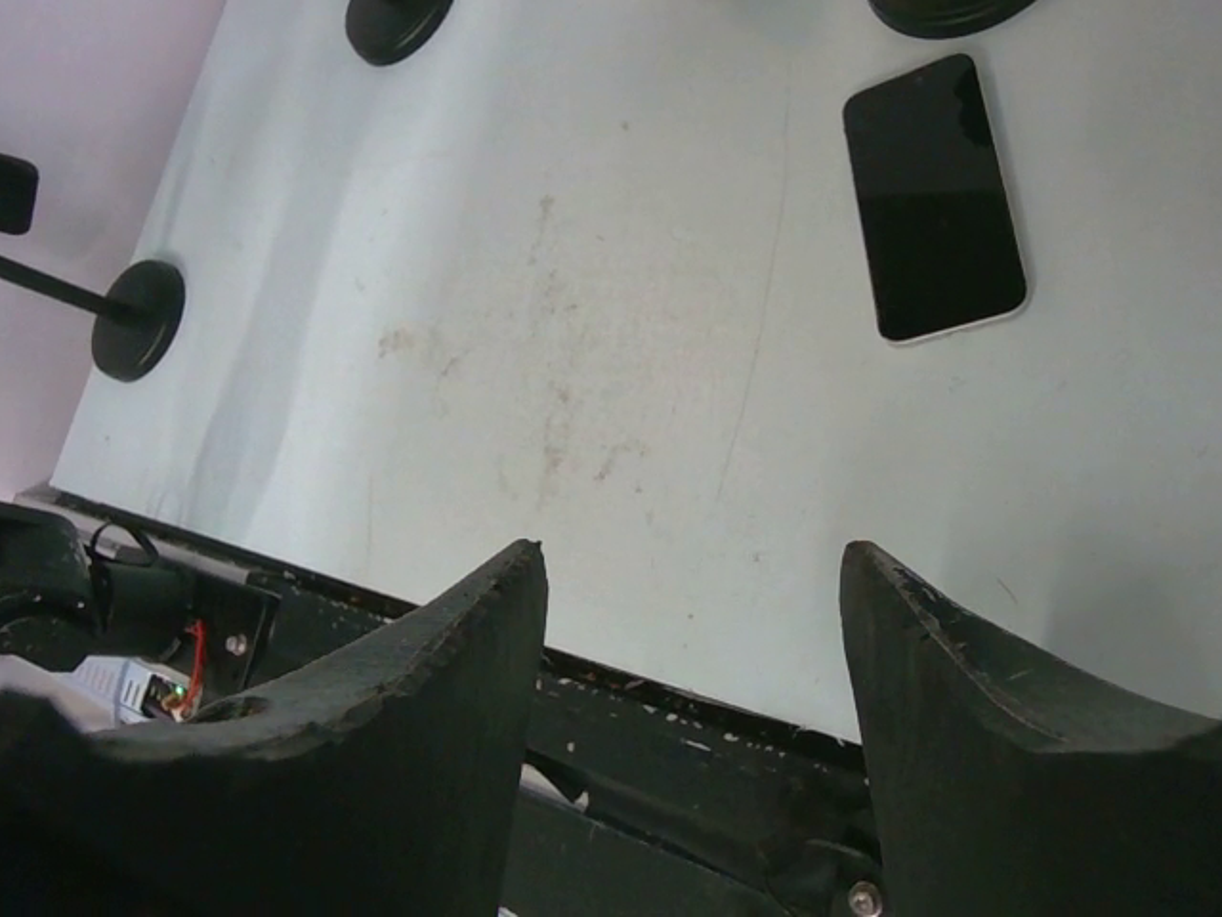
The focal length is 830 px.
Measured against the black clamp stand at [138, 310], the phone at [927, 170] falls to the right in the image.
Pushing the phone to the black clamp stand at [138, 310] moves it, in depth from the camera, farther
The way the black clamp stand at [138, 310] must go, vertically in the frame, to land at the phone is up.
